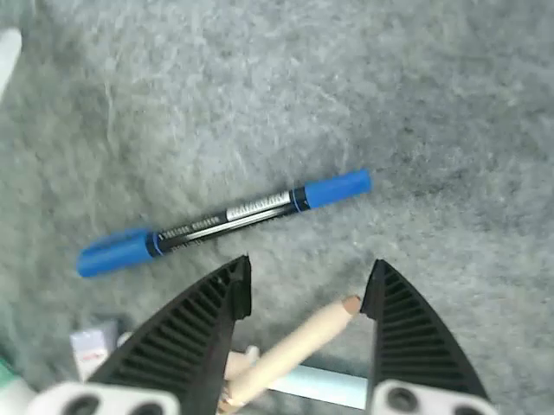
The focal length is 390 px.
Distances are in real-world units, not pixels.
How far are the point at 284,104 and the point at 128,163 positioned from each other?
0.078 metres

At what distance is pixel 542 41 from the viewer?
0.144 m

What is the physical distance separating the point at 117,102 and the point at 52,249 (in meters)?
0.080

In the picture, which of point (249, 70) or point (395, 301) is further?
point (249, 70)

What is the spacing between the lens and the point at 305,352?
0.161 meters

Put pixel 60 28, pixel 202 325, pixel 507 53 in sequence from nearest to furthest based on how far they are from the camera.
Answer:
pixel 202 325
pixel 507 53
pixel 60 28

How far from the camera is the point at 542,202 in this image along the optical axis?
0.148 metres

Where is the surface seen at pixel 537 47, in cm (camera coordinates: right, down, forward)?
(9.4, -6.0, 14.4)

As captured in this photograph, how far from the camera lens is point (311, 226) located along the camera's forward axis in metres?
0.166

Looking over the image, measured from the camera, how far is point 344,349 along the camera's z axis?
0.555 ft

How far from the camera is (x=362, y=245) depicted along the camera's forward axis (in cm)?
16.3

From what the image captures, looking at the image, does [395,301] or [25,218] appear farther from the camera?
[25,218]

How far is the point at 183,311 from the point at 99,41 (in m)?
0.143

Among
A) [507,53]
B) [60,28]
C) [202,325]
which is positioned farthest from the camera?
[60,28]

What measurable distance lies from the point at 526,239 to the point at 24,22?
9.64 inches

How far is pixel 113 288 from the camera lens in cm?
18.9

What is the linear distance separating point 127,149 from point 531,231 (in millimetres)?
174

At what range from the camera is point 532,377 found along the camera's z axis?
15.4cm

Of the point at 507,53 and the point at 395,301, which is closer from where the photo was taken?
the point at 395,301

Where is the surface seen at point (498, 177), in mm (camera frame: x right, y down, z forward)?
(82, -12, 151)

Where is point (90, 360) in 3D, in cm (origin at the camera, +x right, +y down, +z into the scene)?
(-9.2, 7.2, 18.4)

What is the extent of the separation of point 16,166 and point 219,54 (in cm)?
11.8

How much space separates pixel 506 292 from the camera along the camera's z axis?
0.503 ft
